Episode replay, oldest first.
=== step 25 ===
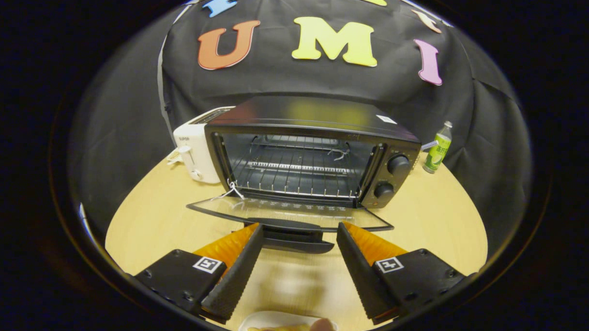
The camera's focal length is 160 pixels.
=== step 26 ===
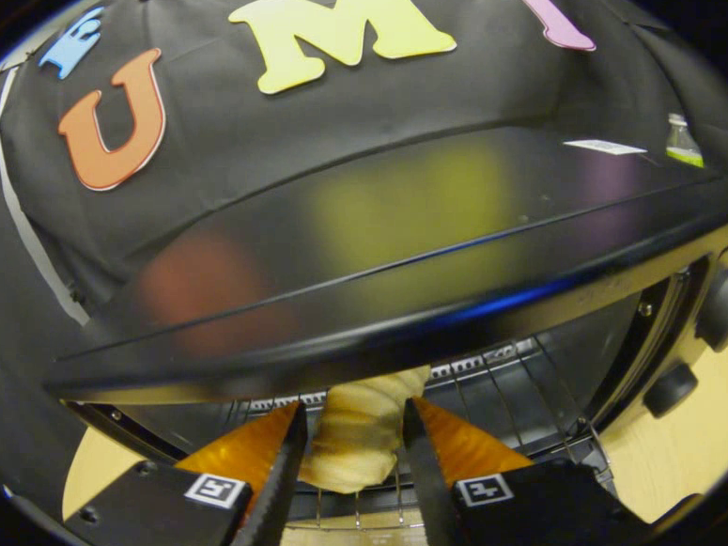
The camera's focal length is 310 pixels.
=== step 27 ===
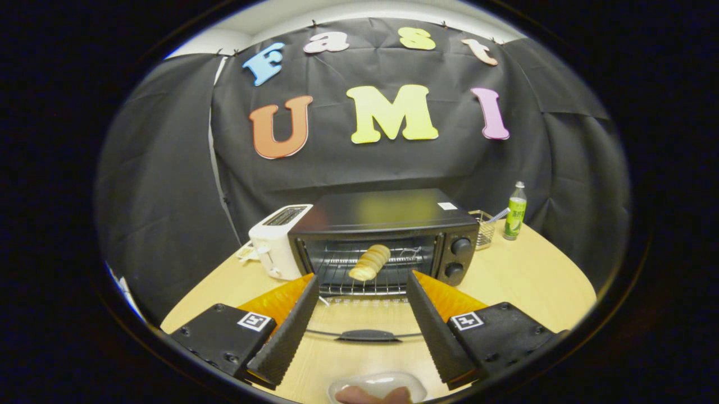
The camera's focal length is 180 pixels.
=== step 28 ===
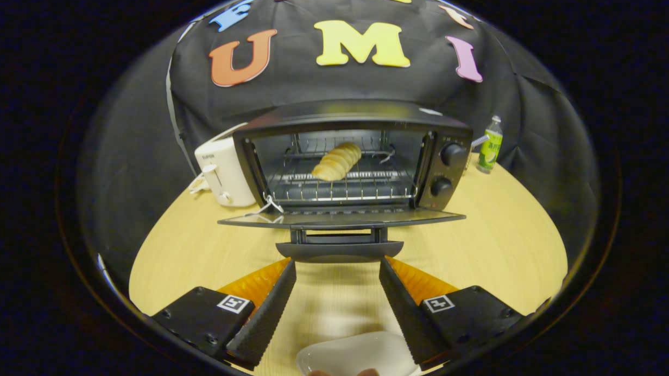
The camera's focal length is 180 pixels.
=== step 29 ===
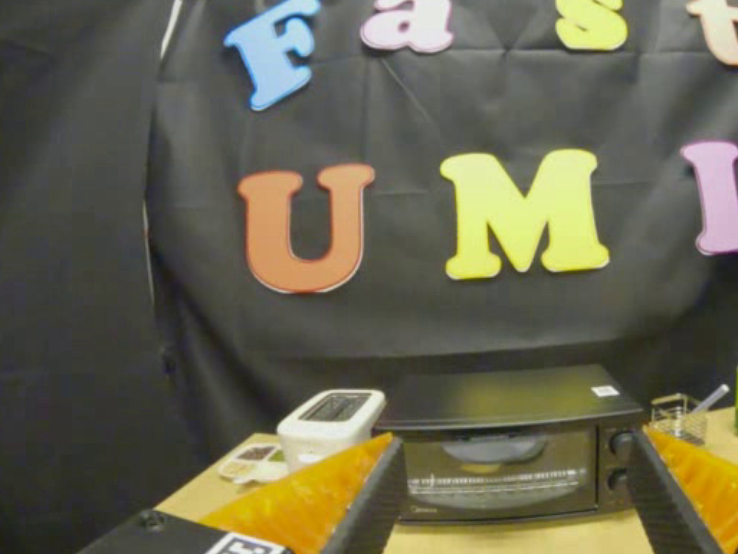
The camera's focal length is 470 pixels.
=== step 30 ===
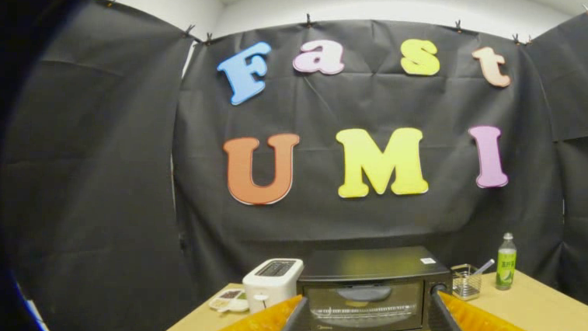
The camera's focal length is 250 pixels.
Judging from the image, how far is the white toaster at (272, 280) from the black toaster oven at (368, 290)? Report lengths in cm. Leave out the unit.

22.9

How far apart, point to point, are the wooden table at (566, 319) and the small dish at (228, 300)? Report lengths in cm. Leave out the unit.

95.0

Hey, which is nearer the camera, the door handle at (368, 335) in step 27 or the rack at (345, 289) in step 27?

door handle

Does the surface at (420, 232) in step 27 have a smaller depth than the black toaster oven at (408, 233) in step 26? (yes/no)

No

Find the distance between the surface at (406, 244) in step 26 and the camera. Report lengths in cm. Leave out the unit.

7.6

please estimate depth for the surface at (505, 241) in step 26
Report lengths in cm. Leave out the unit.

6.4

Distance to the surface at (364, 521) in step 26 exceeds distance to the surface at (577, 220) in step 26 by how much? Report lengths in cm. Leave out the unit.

7.3

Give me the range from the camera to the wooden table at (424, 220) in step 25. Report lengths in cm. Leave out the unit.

24.5

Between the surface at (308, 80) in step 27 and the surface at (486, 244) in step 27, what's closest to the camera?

surface at (486, 244) in step 27

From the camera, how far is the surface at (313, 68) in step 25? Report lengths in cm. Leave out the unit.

48.9

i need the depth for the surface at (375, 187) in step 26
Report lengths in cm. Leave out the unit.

13.6

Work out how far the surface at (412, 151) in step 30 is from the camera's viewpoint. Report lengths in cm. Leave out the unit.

91.1

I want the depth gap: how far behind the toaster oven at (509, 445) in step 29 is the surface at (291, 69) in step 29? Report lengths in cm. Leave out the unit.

59.9

